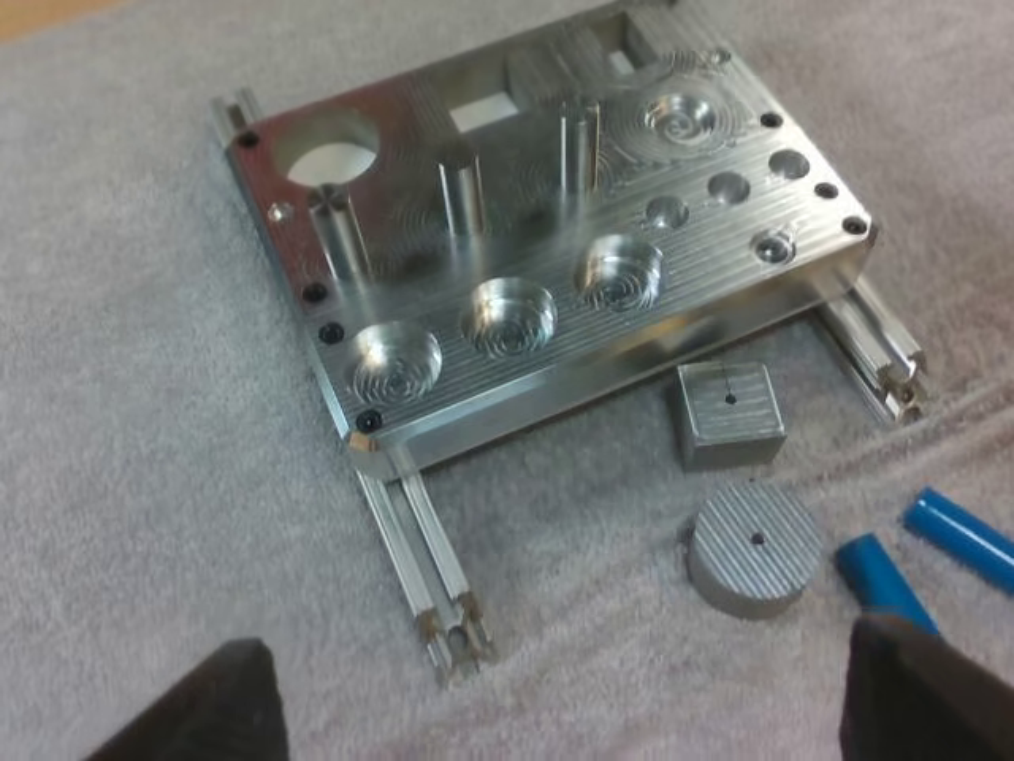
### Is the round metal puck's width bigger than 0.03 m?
yes

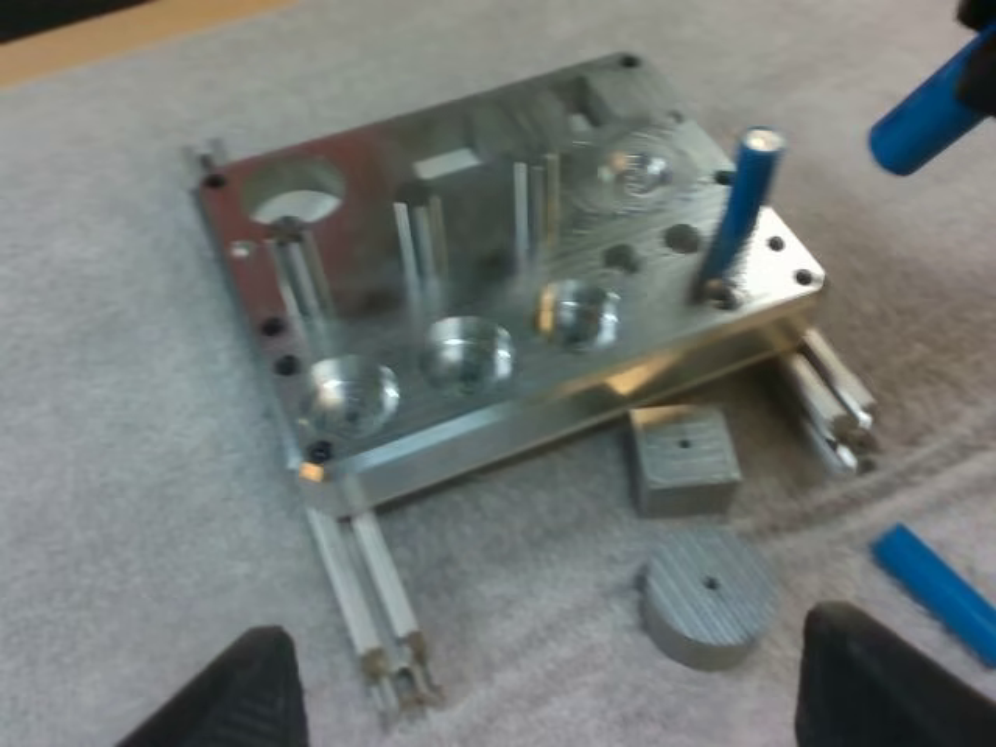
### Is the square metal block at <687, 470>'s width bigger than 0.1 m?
no

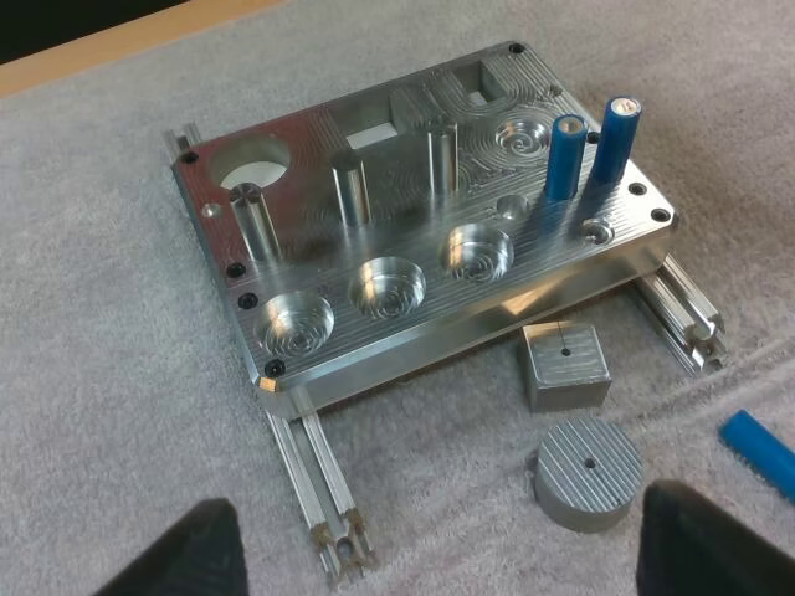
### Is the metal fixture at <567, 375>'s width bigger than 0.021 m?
yes

